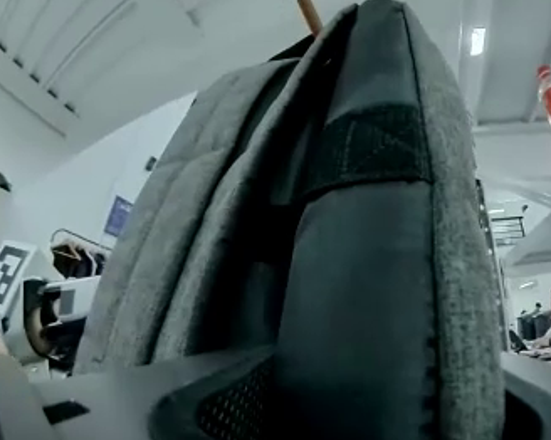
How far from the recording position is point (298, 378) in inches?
3.28

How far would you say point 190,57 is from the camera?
64.57 inches

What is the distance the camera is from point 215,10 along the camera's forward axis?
1328 millimetres

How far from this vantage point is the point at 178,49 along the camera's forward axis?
5.244ft

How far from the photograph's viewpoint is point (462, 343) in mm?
54

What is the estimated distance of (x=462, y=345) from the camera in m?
0.054

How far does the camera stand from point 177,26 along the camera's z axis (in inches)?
57.55

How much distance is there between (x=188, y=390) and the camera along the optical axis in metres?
0.070
